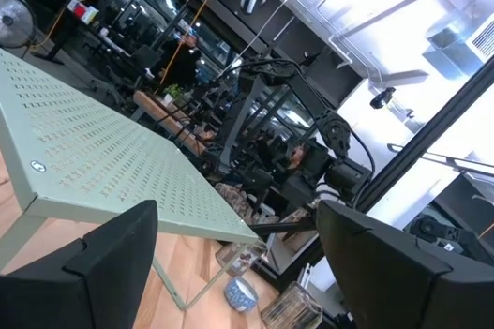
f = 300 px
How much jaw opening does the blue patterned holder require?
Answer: Approx. 67 mm
